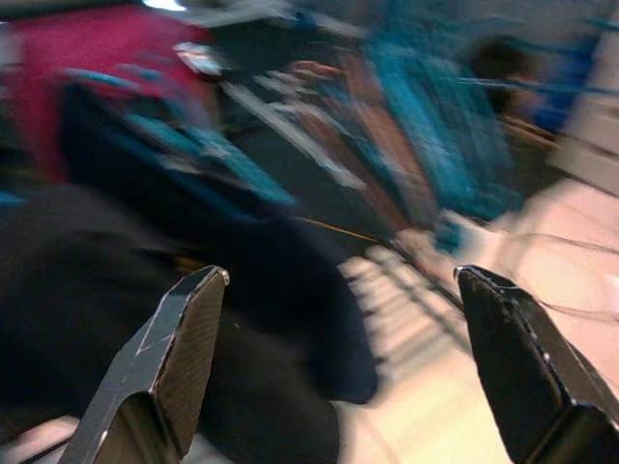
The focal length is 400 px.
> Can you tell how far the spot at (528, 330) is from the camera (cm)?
Roughly 7.7 cm
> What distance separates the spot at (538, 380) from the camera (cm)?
Roughly 7.3 cm
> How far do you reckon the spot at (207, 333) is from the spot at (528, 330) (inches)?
Roughly 2.7 in
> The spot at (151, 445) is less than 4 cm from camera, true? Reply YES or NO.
NO
